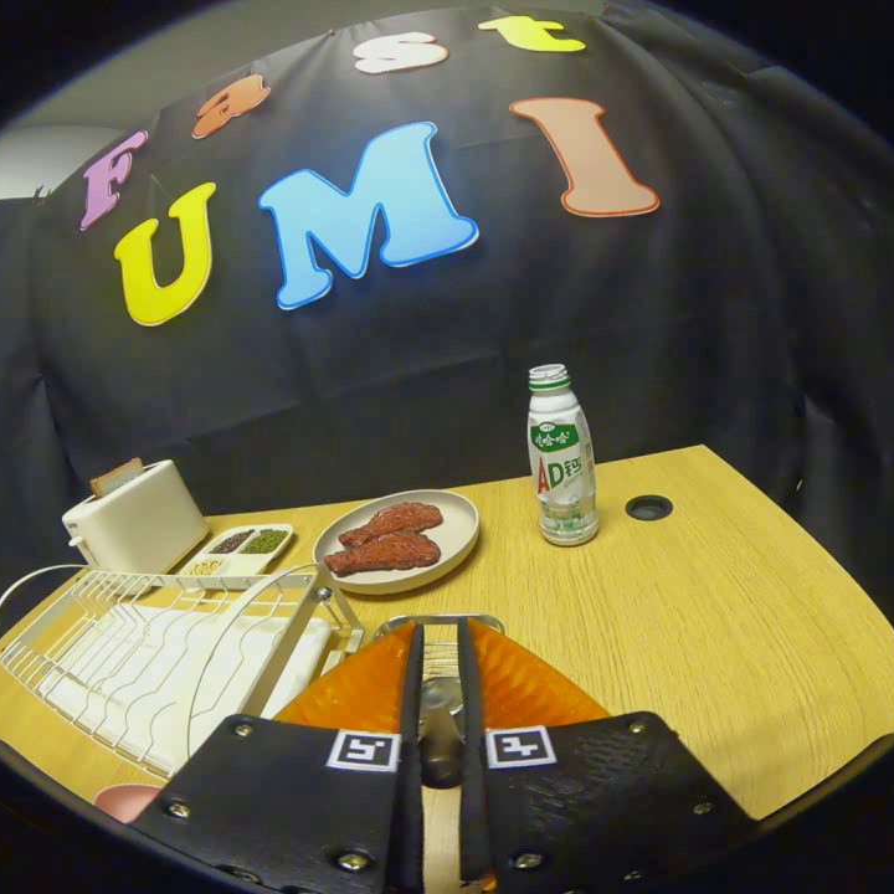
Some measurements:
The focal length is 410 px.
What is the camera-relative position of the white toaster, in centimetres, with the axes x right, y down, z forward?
(-43.7, 10.9, 45.2)

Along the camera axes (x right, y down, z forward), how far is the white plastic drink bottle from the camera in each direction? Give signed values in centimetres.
(10.7, -0.4, 34.4)

